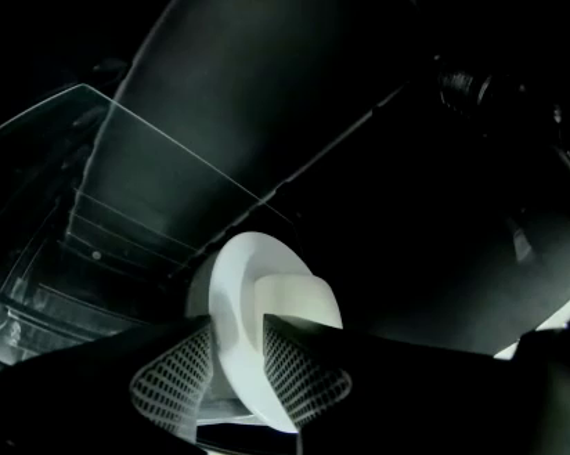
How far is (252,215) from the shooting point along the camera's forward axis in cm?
36.7

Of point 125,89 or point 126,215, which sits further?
point 126,215

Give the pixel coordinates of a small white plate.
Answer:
(234, 302)

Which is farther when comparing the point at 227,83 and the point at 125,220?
the point at 125,220

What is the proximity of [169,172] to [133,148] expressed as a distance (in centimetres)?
6.2

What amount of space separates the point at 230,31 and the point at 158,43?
0.269 ft

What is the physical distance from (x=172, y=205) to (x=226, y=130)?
0.500 ft

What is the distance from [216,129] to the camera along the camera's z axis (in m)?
0.245

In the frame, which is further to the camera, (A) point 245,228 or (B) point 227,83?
(A) point 245,228

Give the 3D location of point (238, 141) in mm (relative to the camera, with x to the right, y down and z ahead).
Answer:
(-61, -119, 267)

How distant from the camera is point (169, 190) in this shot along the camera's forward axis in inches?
11.16

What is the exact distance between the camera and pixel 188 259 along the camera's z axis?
399 millimetres

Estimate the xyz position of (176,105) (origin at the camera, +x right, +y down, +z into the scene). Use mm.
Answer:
(-127, -151, 206)

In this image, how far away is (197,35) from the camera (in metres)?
0.159

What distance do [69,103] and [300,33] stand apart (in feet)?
0.836

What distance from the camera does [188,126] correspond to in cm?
23.0

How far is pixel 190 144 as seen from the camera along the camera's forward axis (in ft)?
0.811

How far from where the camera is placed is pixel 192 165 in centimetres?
27.0
